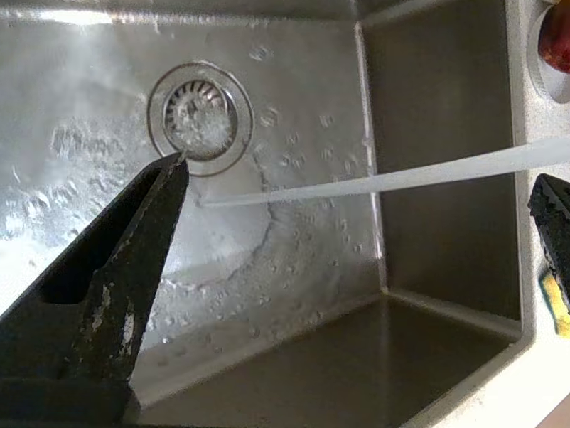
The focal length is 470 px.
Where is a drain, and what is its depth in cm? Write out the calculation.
Position in the image: (198, 117)
Edges: (155, 87), (245, 147)
Span in the image = sqrt((245 - 155)**2 + (147 - 87)**2) = 108 px
Actual span ~ 11.9 cm
Distance from the camera = focal length * actual span / span in the image = 470 * 11.9 / 108 = 51.8 cm
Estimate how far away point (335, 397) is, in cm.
46.2
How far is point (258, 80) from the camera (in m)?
0.549
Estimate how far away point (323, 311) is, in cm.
61.9
